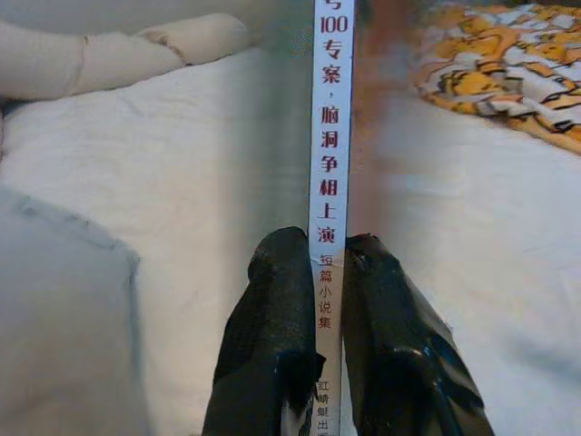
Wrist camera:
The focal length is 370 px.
Estimate how far from the lens the surface at column 34, row 113 is.
835 mm.

Can you estimate how far the surface at column 290, row 236 is from the surface at column 87, row 295?
221 mm.

Distance, the surface at column 550, row 292 to the surface at column 34, row 113?
1015 mm.

What's the depth of the surface at column 550, row 292 in this frame?
353 mm.

Compute the depth of the surface at column 201, row 153 in camera coordinates.
620 mm.

